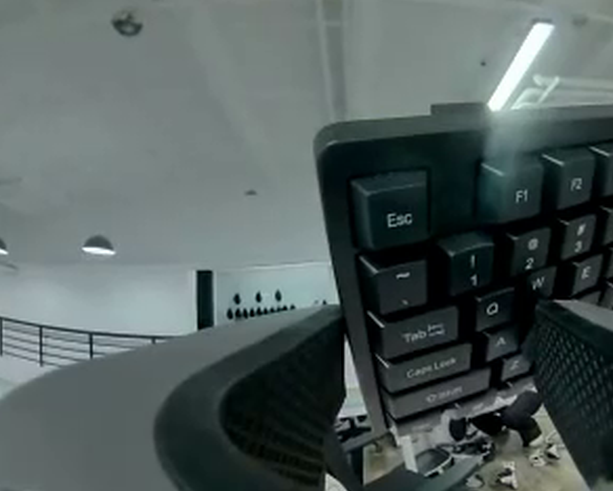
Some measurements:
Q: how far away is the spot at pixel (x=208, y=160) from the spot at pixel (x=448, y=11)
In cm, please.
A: 397.4 centimeters
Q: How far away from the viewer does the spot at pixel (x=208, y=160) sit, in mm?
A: 4959 millimeters
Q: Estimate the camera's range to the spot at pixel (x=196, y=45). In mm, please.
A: 2816 millimeters
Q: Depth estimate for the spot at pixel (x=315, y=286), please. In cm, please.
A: 805.5 centimeters
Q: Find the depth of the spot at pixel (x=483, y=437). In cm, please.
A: 234.7 centimeters
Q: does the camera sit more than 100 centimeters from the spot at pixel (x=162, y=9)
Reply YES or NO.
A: YES
